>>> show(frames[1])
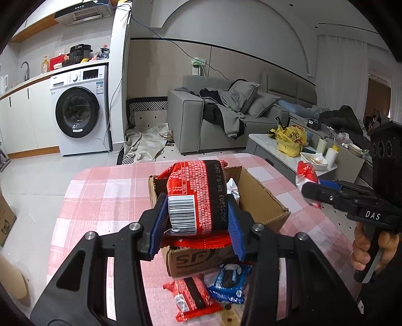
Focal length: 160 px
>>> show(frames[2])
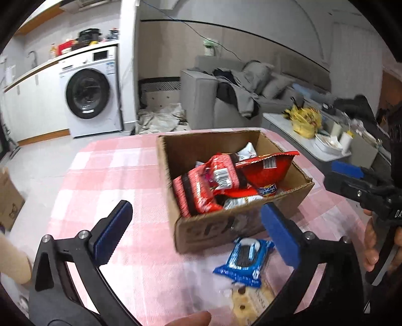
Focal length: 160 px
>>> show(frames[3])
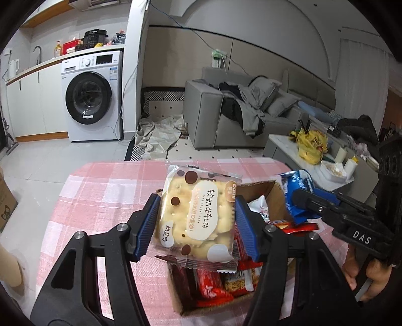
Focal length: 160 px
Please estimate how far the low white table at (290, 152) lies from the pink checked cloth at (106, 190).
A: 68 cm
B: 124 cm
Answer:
B
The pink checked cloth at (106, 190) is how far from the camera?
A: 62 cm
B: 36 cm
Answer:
B
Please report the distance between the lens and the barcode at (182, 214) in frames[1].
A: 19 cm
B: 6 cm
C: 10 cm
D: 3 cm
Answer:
C
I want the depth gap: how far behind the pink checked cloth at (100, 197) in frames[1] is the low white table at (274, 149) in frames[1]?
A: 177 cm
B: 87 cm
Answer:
B
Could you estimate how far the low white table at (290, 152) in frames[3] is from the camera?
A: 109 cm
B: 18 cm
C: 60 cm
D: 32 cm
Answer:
A
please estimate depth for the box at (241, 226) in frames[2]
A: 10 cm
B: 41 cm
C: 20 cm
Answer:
C
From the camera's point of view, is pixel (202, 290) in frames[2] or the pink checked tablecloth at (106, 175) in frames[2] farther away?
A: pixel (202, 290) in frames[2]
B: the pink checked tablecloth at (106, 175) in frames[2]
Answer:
B
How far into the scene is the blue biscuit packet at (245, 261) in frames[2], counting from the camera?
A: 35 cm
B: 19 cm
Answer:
B
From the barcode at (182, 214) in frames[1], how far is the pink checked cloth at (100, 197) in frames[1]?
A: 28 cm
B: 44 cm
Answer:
B
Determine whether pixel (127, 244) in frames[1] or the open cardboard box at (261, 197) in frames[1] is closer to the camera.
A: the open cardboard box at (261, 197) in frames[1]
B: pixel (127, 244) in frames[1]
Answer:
B
